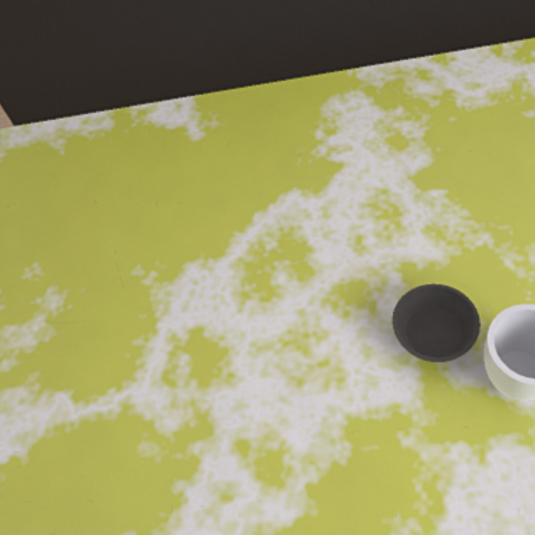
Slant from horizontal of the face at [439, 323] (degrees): 0
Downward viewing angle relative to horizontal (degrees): 57
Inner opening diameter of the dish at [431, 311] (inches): 2
